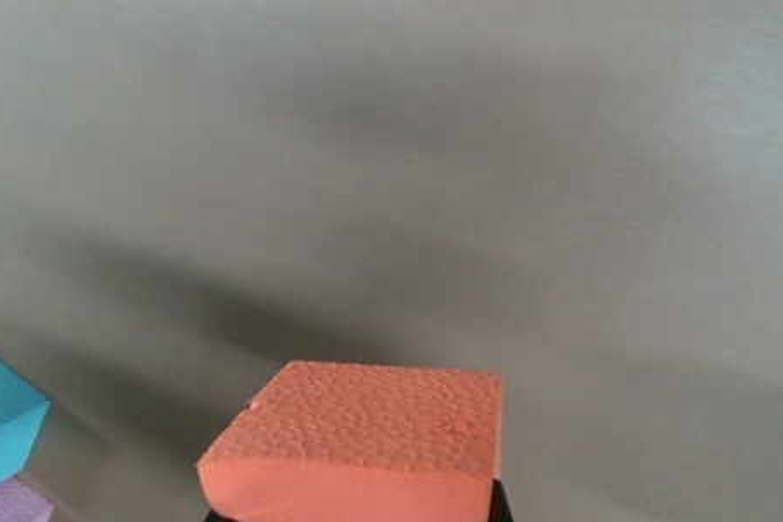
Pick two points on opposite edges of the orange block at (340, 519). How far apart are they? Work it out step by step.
True span: about 5.1 cm
Opposite edges: (235, 519), (486, 519)
Span in the image = 486 - 235 = 251 px
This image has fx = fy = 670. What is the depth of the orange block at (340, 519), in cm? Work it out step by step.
Distance from the camera = focal length * true span / span in the image = 670 * 5.1 / 251 = 13.6 cm
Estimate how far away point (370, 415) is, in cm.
14.8
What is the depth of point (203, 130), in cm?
32.8
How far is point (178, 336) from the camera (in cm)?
36.0
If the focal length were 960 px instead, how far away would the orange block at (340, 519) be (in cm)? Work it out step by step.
Distance from the camera = focal length * true span / span in the image = 960 * 5.1 / 251 = 19.5 cm
